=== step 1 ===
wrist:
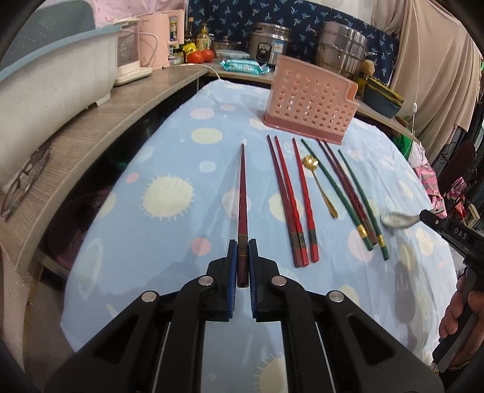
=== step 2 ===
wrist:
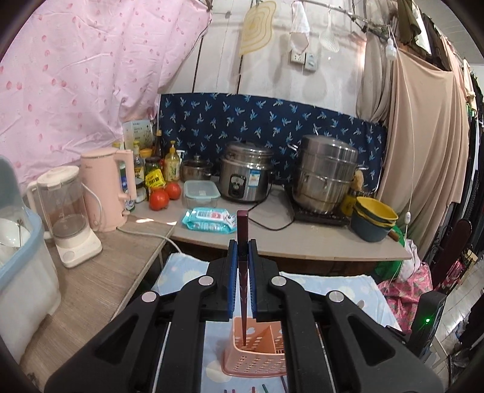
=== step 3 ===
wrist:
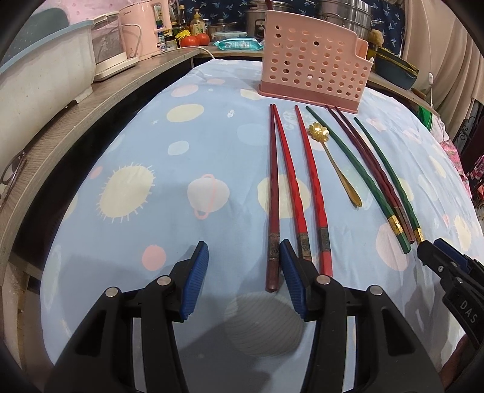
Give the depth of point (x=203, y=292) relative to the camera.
Approximately 0.107 m.
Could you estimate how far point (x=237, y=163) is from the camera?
Approximately 0.174 m.
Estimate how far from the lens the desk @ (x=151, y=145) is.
Approximately 0.191 m.
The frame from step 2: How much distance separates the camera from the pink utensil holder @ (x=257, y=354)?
Approximately 0.173 m.
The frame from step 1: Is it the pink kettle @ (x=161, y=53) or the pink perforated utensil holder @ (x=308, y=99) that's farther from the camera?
The pink kettle.
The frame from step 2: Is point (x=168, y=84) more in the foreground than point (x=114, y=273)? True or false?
False.
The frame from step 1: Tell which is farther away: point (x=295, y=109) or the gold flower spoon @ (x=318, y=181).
Point (x=295, y=109).
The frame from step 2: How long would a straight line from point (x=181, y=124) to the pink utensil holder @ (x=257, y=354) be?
Approximately 1.145 m.
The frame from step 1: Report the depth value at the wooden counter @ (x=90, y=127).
Approximately 0.223 m.
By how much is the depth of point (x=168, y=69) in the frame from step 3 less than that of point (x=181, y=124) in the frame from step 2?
0.684 m.
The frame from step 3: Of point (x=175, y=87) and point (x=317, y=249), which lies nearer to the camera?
Point (x=317, y=249).
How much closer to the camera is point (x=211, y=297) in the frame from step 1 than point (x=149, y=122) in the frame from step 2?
0.900 m.
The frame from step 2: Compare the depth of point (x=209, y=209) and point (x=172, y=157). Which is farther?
Point (x=172, y=157).
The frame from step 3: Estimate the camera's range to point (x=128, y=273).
Approximately 0.109 m.
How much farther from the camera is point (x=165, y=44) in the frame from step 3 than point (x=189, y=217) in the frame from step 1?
0.378 m.
